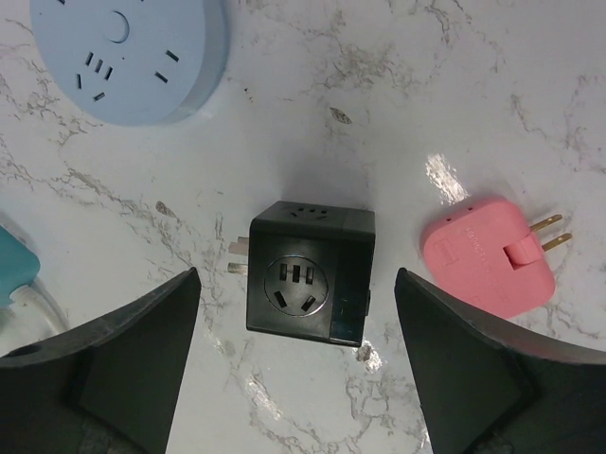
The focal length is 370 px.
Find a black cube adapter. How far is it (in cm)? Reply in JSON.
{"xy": [311, 271], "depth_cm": 17.2}
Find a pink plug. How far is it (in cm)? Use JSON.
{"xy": [488, 255], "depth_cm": 19.7}
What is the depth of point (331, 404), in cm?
25.8
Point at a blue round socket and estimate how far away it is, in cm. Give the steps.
Location: (128, 57)
Opposite edges: (44, 63), (225, 63)
Size in pixels = 225 - 44 = 181 px
Physical size ~ 10.0 cm
Distance from the camera = focal length * physical size / size in pixels = 370 * 10.0 / 181 = 20.4 cm
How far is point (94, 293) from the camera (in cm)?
27.2
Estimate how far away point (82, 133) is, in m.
0.24
